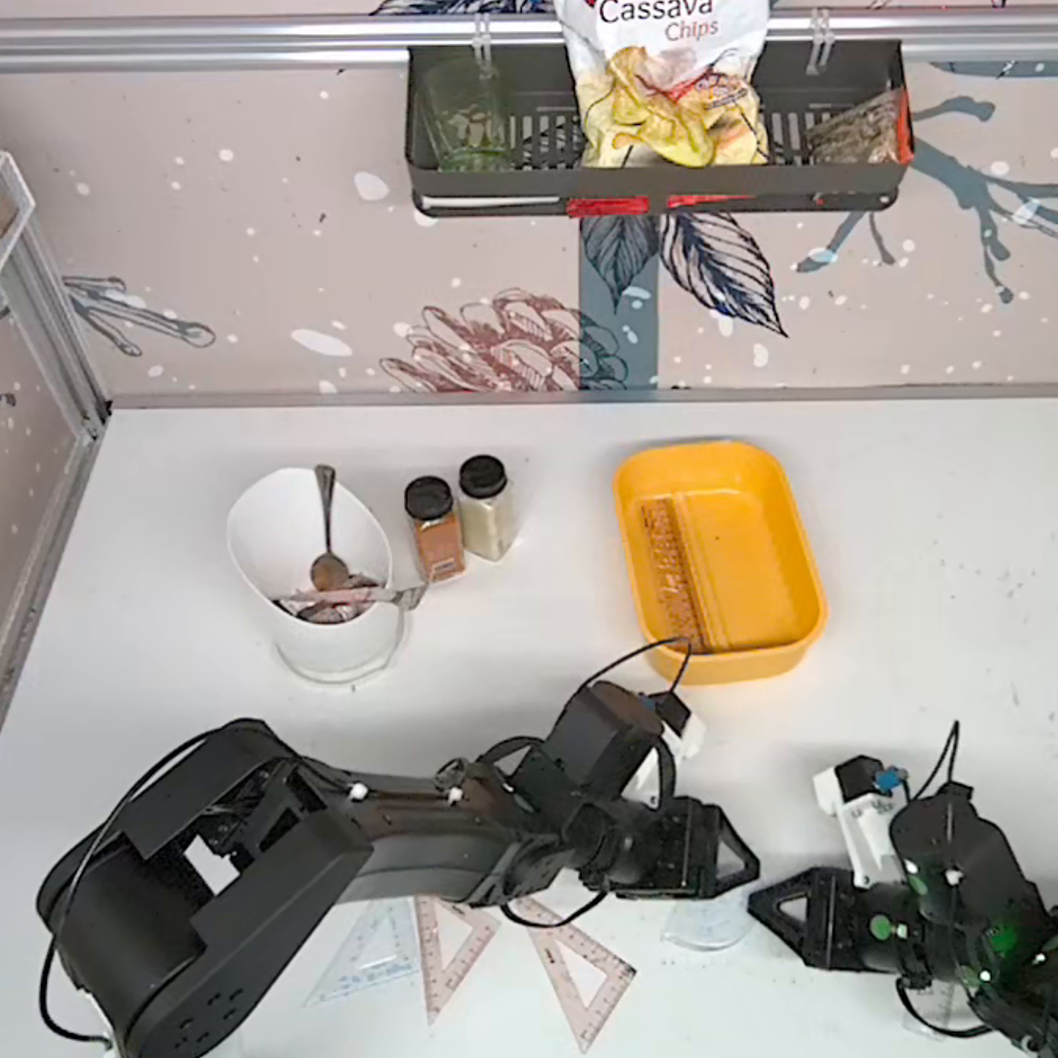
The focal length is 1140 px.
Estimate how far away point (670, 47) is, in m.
0.858
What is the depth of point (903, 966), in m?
0.758
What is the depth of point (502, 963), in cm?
85.6
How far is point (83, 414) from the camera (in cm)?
125.7
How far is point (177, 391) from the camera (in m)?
1.262
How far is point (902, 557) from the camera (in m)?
1.083
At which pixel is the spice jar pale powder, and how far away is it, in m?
(488, 508), 1.038 m
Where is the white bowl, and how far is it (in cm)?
(273, 521), 91.6 cm
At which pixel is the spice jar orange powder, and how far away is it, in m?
(441, 536), 1.040 m
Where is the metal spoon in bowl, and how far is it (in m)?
(329, 572), 1.030 m
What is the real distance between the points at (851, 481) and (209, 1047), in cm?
84.9
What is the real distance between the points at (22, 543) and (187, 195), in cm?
39.2
